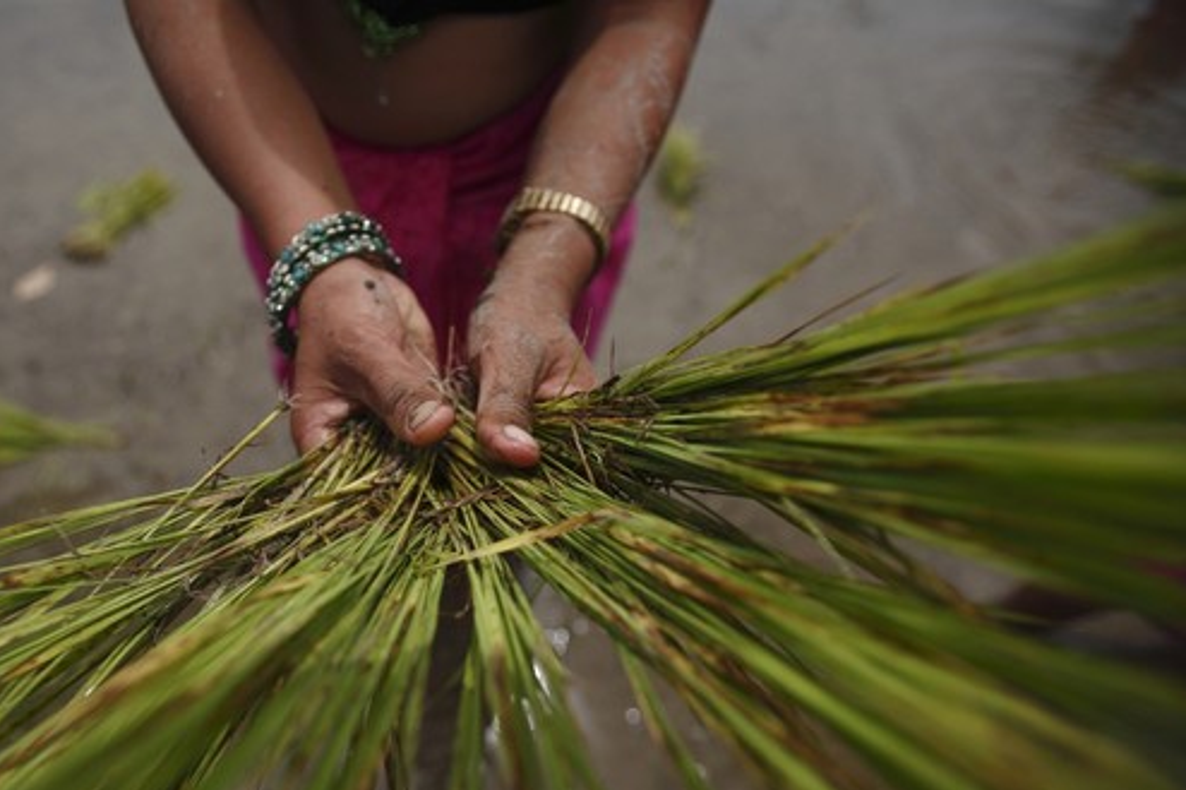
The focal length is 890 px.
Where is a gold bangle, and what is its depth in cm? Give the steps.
Location: (558, 207)
Opposite edges: (507, 210), (608, 226)
Size in pixels = sqrt((608 - 507)^2 + (226 - 210)^2) = 102 px
True size: about 6.3 cm
Distance = focal length * true size / size in pixels = 890 * 6.3 / 102 = 55.0 cm
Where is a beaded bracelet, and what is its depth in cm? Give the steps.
Location: (315, 260)
Opposite edges: (265, 313), (370, 219)
Size in pixels = sqrt((370 - 265)^2 + (313 - 219)^2) = 141 px
True size: about 8.4 cm
Distance = focal length * true size / size in pixels = 890 * 8.4 / 141 = 53.0 cm
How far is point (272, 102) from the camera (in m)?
0.543
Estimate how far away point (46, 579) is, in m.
0.424
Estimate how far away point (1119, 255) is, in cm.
28.3
